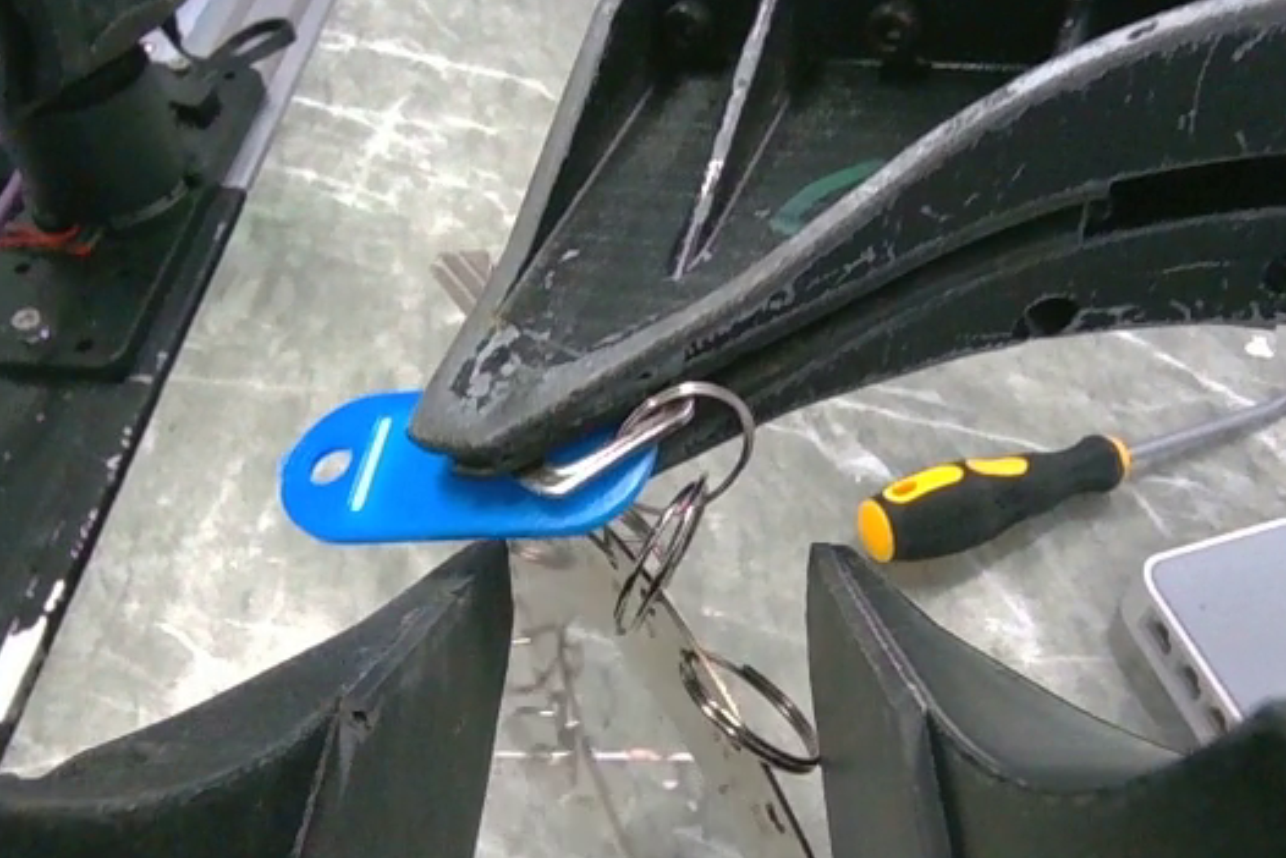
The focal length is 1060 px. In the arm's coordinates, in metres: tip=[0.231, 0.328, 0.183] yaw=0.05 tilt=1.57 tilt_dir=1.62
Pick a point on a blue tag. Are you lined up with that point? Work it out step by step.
Blue tag: at (367, 492)
Where the gripper would land if it went straight down: (660, 570)
Error right in the picture: about -0.035 m
Error up in the picture: about -0.006 m (measured parallel to the ground, though from here the point appears above the landing spot)
Picture right, in the arm's axes = (cos(yaw), sin(yaw)) = (cos(0.05), sin(0.05)) = (0.999, 0.050)
Picture up, in the arm's axes = (-sin(yaw), cos(yaw)) = (-0.050, 0.999)
Move = error right * picture right + error up * picture up = -0.035 * (0.999, 0.050) + (-0.006) * (-0.050, 0.999) = (-0.035, -0.008) m
Goal = tip + move = (0.231, 0.328) + (-0.035, -0.008) = (0.196, 0.320) m
Distance to move = sqrt((-0.035)^2 + (-0.008)^2) = 0.036 m
Lined up (within 0.02 m)? 0.036 >= 0.02, so no
